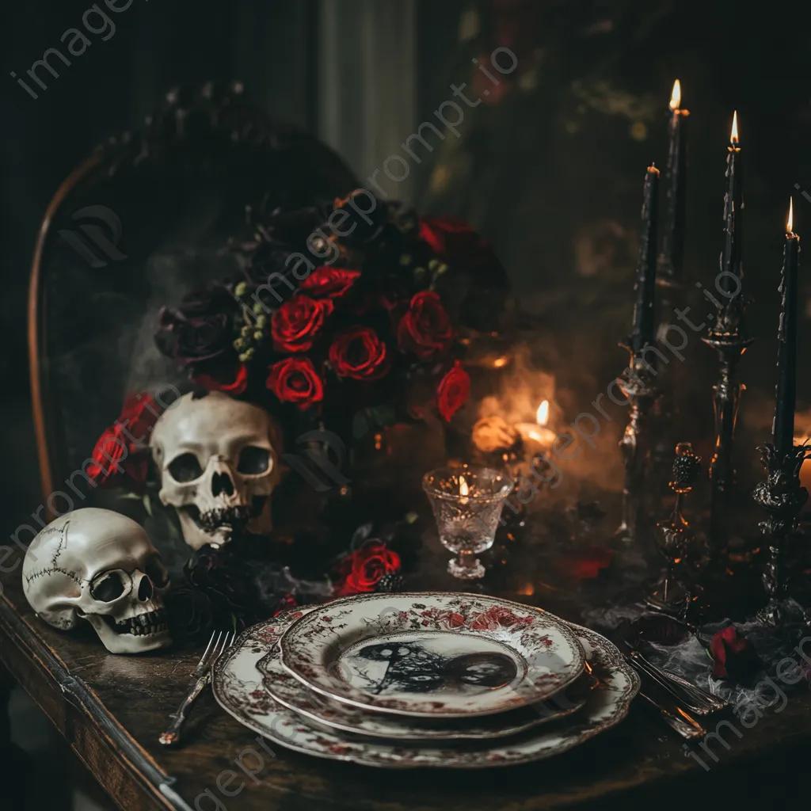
- How far does the camera sit from the bouquet of roses? No need to be exact.
- Around 1.5 m
- Tell me the distance from the viewpoint to the ornate candelabra at column 635, row 441. No need to be exact.
- Around 1.4 m
- What depth would a depth sensor at the camera report for the black taper candle at column 786, row 344? No need to be exact.
- Around 1.3 m
- Which of the spot at pixel column 398, row 83 and the spot at pixel column 400, row 462 is at the greater distance from the camera?
- The spot at pixel column 398, row 83
- How far away from the viewer does the white skull at column 217, row 466 sit? No need to be exact.
- Around 1.4 m
- Of the two, the spot at pixel column 664, row 335 and the spot at pixel column 13, row 29, which one is farther back?
- The spot at pixel column 13, row 29
